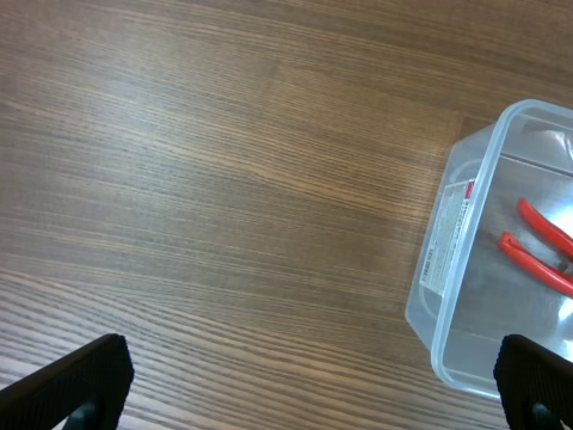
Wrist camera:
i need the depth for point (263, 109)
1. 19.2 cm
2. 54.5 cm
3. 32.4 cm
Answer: 3. 32.4 cm
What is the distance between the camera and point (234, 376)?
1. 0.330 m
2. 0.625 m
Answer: 1. 0.330 m
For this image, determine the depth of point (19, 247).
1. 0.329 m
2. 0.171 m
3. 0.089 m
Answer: 1. 0.329 m
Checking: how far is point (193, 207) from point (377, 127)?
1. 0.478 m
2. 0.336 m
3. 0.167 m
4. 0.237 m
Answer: 3. 0.167 m
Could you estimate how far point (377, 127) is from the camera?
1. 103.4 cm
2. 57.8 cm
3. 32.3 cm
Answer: 3. 32.3 cm
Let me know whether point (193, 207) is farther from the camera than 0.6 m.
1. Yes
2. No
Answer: 2. No
